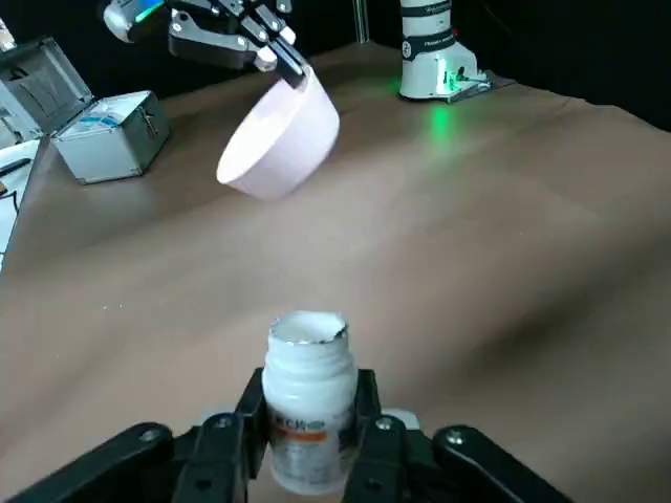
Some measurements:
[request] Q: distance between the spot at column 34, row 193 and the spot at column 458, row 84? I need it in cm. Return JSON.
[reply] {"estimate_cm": 105.1}
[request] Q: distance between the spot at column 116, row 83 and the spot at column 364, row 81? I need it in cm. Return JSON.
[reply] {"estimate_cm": 80.8}
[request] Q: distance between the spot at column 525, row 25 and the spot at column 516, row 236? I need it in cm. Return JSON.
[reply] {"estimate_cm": 62.7}
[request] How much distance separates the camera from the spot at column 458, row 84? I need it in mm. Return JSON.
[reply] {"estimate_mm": 984}
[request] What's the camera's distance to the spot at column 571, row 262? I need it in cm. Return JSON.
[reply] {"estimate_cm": 52.1}
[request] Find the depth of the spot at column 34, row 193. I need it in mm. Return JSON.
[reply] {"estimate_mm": 958}
